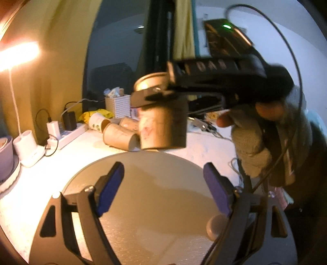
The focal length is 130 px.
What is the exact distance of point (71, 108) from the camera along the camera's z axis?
400mm

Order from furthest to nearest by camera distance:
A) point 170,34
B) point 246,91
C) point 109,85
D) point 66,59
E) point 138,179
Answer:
point 170,34 → point 109,85 → point 66,59 → point 138,179 → point 246,91

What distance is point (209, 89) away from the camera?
104 millimetres

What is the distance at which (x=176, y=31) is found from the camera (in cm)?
94.9

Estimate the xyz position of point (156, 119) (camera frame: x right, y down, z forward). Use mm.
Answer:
(-7, -13, 129)

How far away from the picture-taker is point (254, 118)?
10.4 cm

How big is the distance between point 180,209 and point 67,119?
1.518ft

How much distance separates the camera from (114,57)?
754 mm

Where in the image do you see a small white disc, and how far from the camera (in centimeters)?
(214, 224), 13.5 centimeters

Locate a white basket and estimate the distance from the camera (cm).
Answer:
(118,106), 54.8 cm

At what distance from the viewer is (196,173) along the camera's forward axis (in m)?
0.265

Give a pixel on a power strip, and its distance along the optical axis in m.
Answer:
(65,132), 0.363 m

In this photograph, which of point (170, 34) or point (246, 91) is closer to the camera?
point (246, 91)

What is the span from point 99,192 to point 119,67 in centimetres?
97.8

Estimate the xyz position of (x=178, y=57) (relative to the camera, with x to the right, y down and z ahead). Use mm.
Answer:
(159, -723, 1059)

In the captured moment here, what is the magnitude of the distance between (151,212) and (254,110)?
199mm

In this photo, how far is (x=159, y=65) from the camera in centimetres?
111.7

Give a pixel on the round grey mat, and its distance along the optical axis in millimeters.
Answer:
(155, 204), 186 millimeters

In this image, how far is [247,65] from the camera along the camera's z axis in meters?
0.067

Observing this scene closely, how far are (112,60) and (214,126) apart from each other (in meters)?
0.793

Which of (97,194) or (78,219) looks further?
(78,219)

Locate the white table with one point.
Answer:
(30, 183)
